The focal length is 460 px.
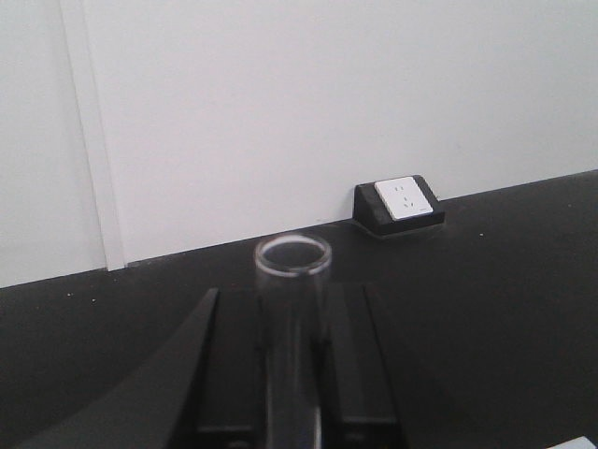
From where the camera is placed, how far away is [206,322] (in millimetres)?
100

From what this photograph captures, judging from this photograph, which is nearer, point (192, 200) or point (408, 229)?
point (192, 200)

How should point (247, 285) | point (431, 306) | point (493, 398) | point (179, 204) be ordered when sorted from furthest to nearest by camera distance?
point (179, 204)
point (247, 285)
point (431, 306)
point (493, 398)

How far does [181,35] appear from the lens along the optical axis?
2.124ft

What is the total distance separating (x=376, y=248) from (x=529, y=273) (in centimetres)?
23.2

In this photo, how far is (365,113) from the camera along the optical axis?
2.692ft

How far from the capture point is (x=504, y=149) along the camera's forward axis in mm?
1001

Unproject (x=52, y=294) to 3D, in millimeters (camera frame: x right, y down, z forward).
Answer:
(-333, 127, 655)

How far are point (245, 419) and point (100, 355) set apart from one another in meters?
0.527

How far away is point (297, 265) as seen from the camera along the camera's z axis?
9.9cm

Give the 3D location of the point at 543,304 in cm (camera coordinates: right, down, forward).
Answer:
(34.7, 13.7, 63.6)

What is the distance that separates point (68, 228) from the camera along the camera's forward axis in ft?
2.221

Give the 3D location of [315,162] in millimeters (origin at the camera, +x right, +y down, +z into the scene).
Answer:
(47, -74, 814)

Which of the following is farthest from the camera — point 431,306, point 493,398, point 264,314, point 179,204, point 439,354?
point 179,204

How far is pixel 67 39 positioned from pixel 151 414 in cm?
62.8

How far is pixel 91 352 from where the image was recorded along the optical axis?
547 millimetres

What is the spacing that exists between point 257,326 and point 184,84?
62.3 cm

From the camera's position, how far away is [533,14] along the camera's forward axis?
2.951ft

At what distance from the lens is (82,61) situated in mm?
605

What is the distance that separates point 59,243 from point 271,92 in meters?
0.391

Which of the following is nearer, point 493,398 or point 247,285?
point 493,398

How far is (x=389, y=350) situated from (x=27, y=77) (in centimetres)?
63.6

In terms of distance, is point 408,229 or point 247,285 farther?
point 408,229
